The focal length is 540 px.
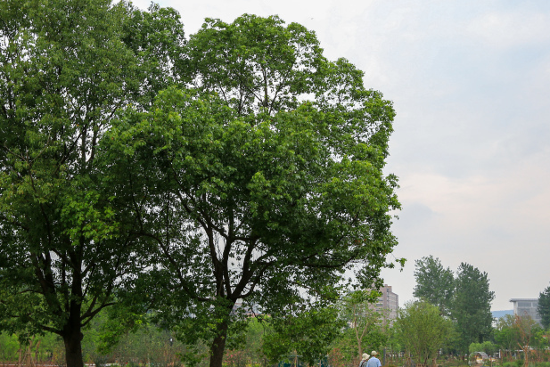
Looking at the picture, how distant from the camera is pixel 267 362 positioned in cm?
4053

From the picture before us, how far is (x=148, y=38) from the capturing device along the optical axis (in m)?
17.4

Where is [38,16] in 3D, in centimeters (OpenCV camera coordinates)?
(-672, -476, 1592)

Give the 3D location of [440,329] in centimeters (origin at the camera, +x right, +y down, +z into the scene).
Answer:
(1410, 1239, 4473)

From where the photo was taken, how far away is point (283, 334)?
16.1 meters

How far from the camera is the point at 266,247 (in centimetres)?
1568

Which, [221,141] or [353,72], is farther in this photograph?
[353,72]

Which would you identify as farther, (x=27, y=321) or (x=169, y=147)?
(x=27, y=321)

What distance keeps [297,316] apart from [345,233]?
365 centimetres

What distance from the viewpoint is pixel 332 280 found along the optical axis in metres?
15.9

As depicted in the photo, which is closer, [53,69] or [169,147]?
[169,147]

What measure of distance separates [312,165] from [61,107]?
7.26 metres

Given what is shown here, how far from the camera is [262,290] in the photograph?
1649 cm

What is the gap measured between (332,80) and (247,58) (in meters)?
2.79

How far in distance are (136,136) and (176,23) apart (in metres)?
6.13

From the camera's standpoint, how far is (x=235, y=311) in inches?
648

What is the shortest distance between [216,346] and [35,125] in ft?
26.6

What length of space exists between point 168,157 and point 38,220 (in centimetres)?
445

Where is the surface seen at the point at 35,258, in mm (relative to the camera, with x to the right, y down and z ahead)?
(-7155, 2265, 16530)

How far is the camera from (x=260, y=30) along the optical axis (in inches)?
655

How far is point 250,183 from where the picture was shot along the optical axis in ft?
42.1
